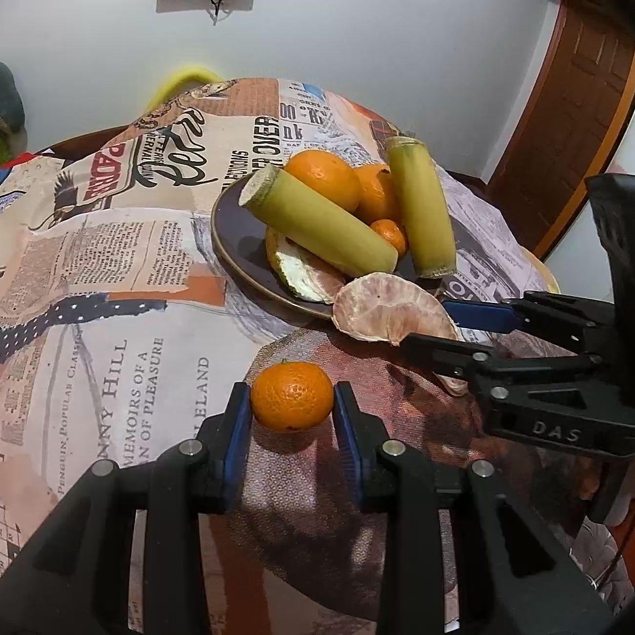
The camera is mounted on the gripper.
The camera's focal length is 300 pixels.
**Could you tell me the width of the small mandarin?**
About 0.031 m

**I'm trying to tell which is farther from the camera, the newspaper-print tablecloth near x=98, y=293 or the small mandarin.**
The newspaper-print tablecloth

